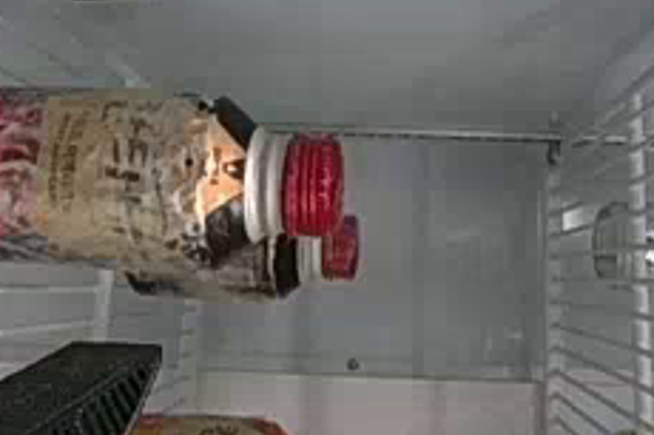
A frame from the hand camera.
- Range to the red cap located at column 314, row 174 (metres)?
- Along the camera's viewing axis, the red cap located at column 314, row 174 is 0.212 metres out.
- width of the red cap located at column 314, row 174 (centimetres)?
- The real-world width of the red cap located at column 314, row 174 is close to 2.0 centimetres.
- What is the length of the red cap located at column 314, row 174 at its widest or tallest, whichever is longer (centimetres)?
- Lengthwise, the red cap located at column 314, row 174 comes in at around 3.4 centimetres.
